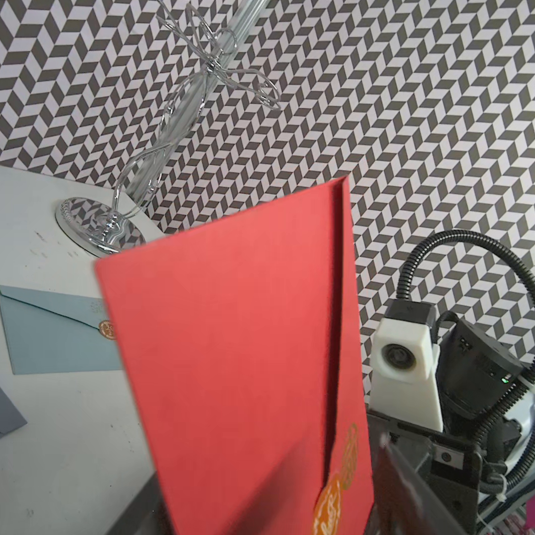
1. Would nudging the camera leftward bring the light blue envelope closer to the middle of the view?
yes
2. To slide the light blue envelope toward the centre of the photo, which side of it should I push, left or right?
left
